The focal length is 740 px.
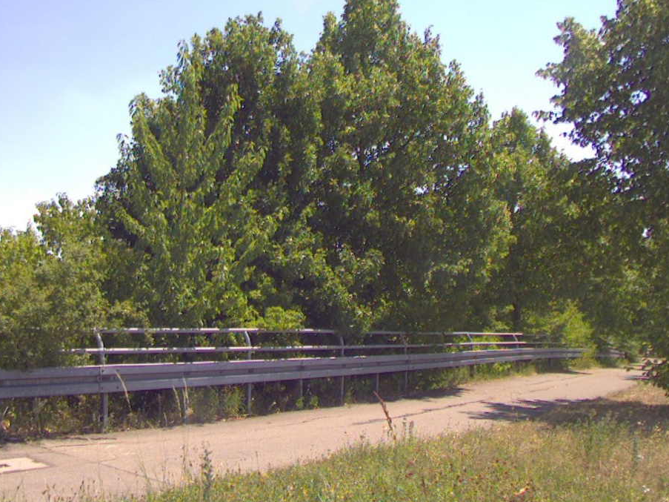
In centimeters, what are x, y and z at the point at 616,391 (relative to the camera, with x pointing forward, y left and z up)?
(1658, -569, -284)

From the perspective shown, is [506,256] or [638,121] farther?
[506,256]

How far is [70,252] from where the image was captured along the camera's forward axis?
7501 millimetres

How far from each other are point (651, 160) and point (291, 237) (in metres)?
6.27

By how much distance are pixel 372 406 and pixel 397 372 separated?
2826 millimetres

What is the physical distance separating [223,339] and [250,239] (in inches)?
72.5

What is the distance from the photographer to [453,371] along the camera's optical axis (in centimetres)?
1750

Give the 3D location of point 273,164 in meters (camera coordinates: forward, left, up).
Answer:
(14.06, 1.17, 1.57)

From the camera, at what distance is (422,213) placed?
14568mm

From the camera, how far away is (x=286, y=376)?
36.0 feet

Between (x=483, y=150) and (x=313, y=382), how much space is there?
6.95 meters

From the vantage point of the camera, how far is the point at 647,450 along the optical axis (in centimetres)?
872

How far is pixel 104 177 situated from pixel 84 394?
661 centimetres

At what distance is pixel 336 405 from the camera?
11.6 metres

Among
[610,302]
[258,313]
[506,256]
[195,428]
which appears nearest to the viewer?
[195,428]

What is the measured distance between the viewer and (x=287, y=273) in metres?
12.1

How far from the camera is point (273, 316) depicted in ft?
35.8

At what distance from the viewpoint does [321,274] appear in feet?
41.8

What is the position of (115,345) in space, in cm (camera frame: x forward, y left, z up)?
(835, 256, -107)

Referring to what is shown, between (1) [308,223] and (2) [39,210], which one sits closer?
(2) [39,210]

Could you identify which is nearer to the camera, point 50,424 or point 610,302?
point 50,424

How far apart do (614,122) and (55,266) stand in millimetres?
9628

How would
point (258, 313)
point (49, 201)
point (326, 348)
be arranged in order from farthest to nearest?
point (326, 348)
point (258, 313)
point (49, 201)
